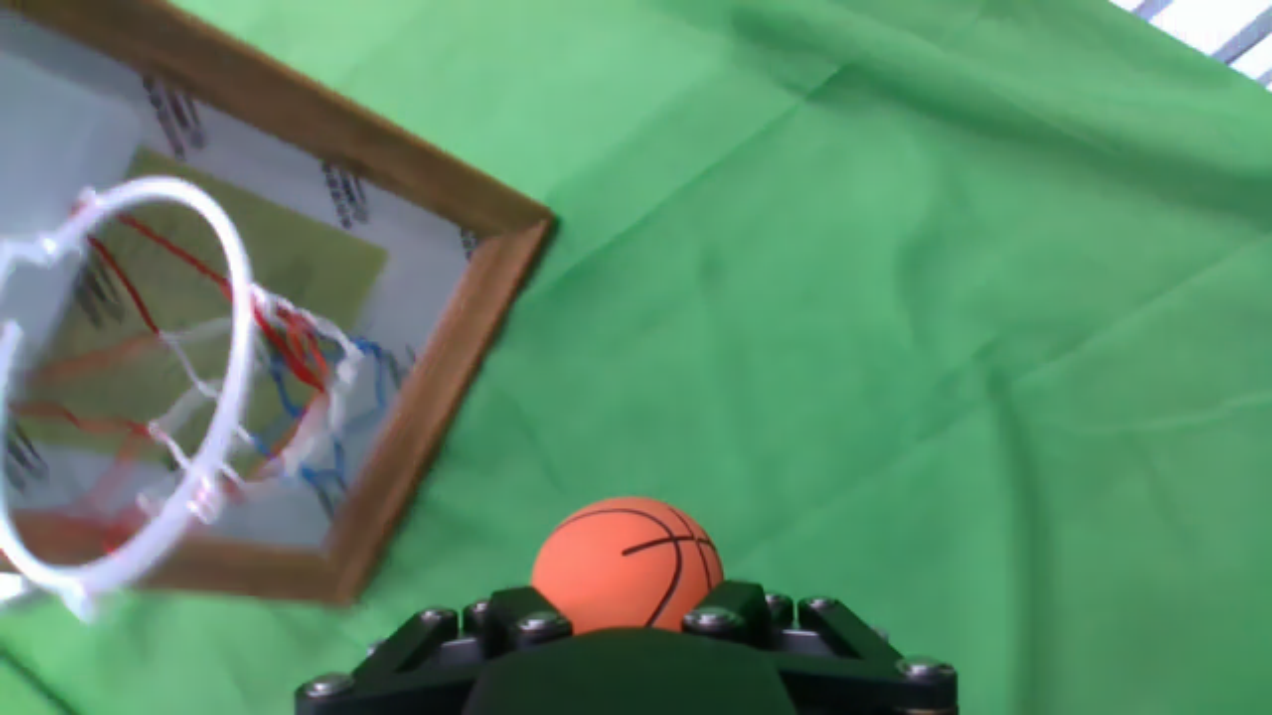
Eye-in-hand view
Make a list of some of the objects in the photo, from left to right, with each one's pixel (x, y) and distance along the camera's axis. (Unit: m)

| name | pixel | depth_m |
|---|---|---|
| toy basketball hoop | [213, 457] | 0.294 |
| wooden framed box | [424, 253] | 0.474 |

